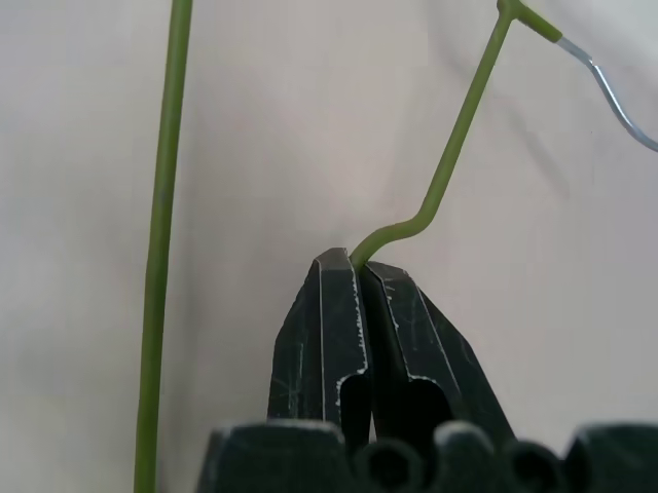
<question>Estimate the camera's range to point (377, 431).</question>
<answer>67 millimeters</answer>
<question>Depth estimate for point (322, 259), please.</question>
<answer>84 millimeters</answer>
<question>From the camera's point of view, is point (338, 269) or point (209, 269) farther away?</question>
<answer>point (209, 269)</answer>
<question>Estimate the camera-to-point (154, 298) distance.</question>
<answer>84 millimeters</answer>
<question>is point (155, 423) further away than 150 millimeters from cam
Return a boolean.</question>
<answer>false</answer>
